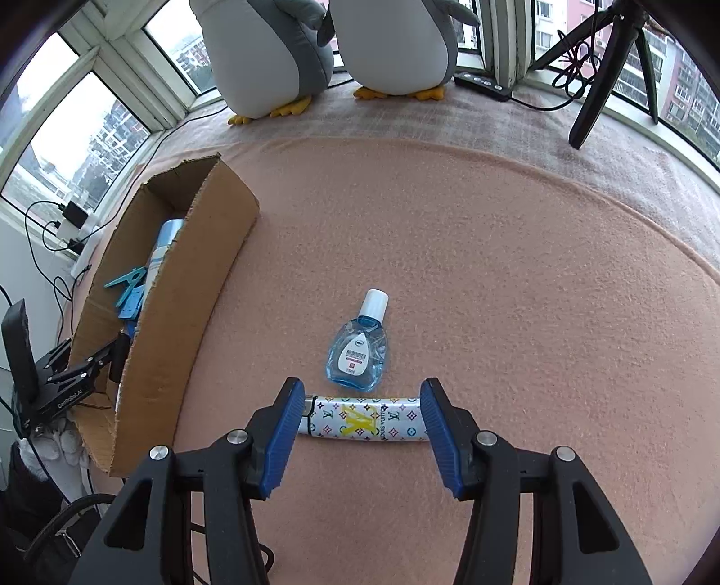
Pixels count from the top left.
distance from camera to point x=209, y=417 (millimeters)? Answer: 171
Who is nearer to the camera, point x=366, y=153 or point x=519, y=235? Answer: point x=519, y=235
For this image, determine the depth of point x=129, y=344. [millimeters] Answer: 211
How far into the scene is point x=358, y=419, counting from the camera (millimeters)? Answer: 135
